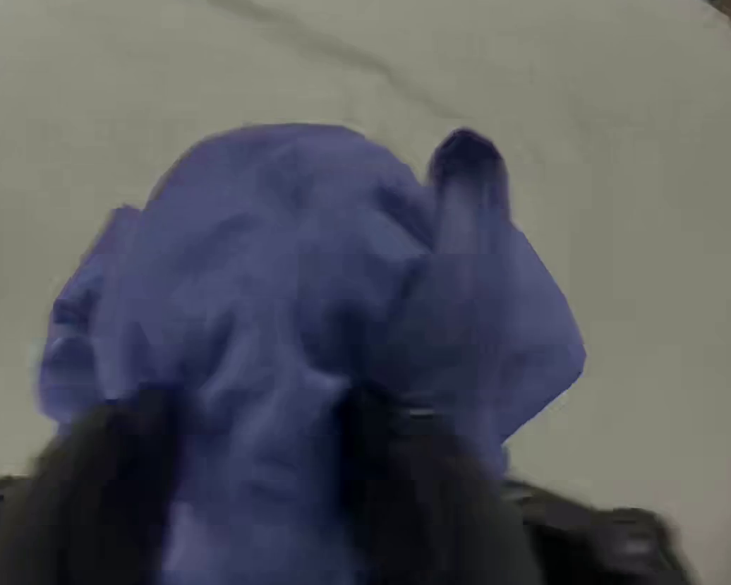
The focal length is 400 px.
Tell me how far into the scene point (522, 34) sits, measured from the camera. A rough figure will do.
Roughly 32 centimetres
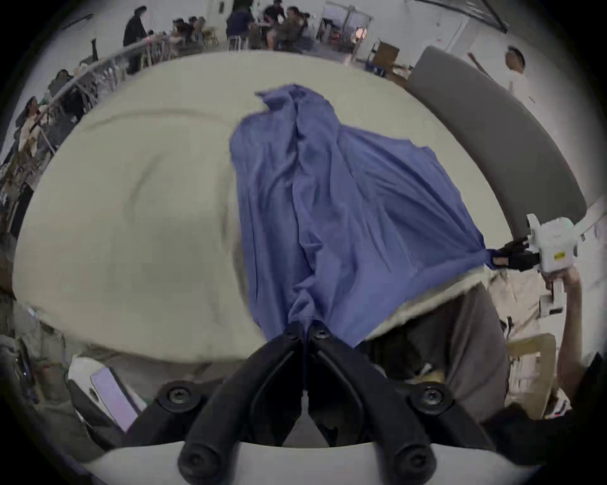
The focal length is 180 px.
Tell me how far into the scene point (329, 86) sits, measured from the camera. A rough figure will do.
Roughly 47 centimetres
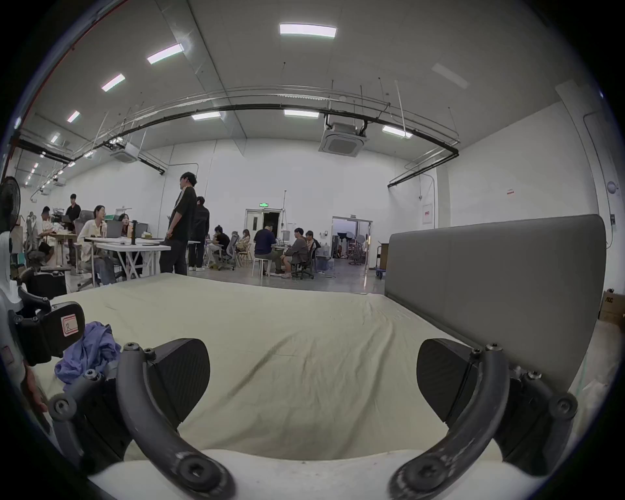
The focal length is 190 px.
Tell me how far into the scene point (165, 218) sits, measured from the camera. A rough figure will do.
Roughly 658 centimetres
